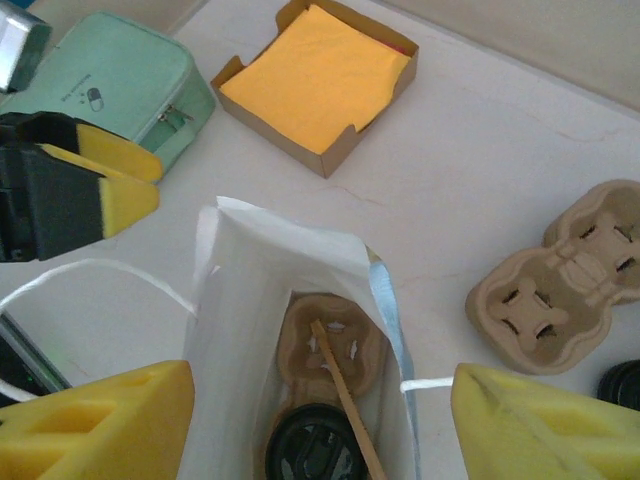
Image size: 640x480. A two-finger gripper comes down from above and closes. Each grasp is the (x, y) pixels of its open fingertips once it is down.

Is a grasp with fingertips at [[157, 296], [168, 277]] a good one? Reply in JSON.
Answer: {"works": true}

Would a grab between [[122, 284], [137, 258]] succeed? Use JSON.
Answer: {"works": false, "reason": "off_balance"}

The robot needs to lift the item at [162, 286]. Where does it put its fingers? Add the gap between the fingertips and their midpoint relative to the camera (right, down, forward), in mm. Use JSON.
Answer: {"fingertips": [[150, 293], [163, 272]], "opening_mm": 30, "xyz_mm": [-212, 56, 515]}

